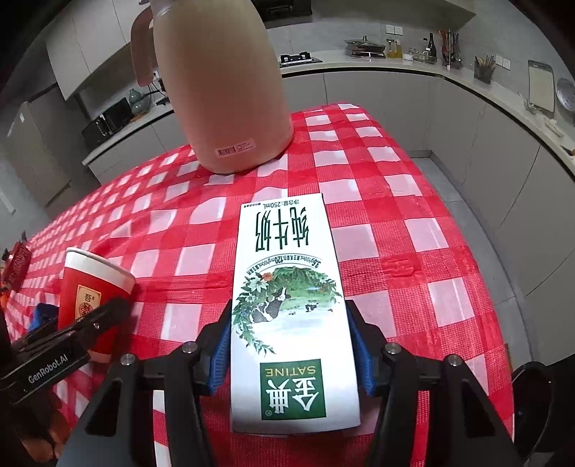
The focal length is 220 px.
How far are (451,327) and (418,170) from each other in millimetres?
160

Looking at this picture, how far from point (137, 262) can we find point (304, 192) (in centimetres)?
18.1

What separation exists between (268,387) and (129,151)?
1.940m

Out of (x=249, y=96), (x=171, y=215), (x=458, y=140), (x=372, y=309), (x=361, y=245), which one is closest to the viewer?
(x=372, y=309)

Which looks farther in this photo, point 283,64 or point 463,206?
point 463,206

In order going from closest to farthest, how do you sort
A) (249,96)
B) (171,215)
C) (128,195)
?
1. (249,96)
2. (171,215)
3. (128,195)

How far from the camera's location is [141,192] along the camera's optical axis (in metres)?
0.278

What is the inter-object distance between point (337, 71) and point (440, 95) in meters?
0.778

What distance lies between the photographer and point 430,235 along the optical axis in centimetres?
14.3

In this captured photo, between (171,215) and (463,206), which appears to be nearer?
(171,215)

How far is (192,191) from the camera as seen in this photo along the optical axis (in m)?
0.236

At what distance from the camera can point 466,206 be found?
3.835 feet

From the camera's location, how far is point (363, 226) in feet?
0.524

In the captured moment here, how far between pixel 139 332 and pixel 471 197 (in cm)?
172.3

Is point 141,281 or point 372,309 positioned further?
point 141,281

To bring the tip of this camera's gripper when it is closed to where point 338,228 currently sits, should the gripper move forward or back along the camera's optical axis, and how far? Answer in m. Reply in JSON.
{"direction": "forward", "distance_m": 0.034}

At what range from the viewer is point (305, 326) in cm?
9.0

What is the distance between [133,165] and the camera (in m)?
1.401

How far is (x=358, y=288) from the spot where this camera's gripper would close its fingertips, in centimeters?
4.4

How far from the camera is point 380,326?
0.116 meters

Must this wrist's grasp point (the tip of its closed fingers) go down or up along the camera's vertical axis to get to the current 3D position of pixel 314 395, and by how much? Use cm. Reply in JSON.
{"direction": "down", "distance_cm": 2.2}

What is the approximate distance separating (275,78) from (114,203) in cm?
32.5

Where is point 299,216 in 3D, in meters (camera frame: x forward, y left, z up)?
(0.124, -0.006, 0.018)

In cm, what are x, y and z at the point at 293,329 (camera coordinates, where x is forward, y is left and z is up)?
(9.0, -0.2, -3.5)

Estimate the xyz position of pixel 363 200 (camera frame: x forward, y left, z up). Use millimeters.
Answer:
(175, -62, 39)

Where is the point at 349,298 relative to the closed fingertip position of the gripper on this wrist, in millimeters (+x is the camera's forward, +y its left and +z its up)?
(1, -36, 5)

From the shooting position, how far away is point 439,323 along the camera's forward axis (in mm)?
106
